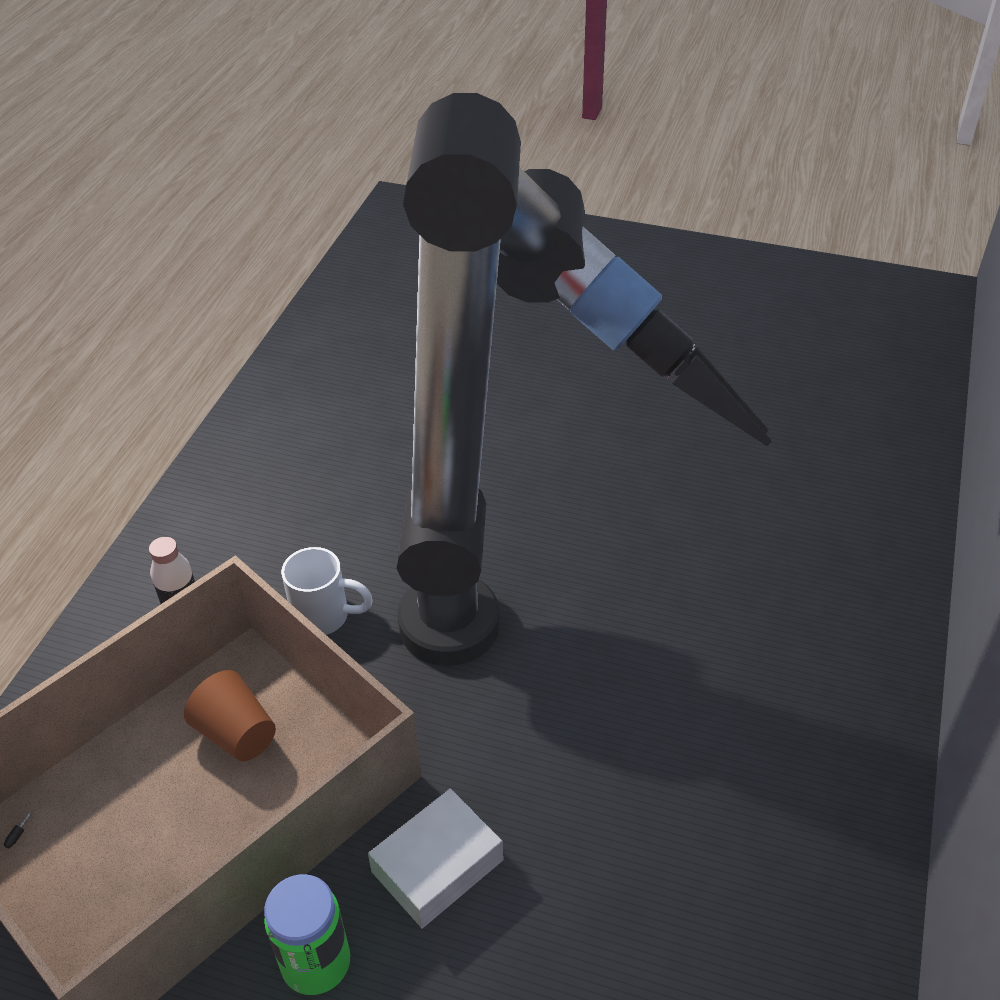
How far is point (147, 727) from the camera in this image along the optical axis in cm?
132.7

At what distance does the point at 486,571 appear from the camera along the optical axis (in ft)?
4.860

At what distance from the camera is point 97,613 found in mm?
1446

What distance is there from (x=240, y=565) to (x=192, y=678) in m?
0.150

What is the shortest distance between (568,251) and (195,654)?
24.90 inches

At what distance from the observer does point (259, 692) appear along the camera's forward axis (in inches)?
53.44

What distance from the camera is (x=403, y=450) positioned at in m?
1.636

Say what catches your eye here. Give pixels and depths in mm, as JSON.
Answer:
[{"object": "cup", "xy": [230, 715], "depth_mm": 1257}, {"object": "jar", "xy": [307, 934], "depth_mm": 1038}]

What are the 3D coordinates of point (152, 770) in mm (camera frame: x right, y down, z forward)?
(-374, 291, 1289)

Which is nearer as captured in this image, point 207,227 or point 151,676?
point 151,676

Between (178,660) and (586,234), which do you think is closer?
(586,234)

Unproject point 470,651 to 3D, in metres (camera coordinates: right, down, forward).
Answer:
(-0.034, 0.173, 1.368)

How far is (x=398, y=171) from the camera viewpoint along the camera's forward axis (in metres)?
3.329

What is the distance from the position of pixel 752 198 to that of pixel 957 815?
2.372 m

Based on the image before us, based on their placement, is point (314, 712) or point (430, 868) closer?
point (430, 868)

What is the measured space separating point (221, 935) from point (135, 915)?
96mm

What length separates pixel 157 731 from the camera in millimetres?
1324

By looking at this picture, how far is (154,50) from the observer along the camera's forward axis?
387.6cm
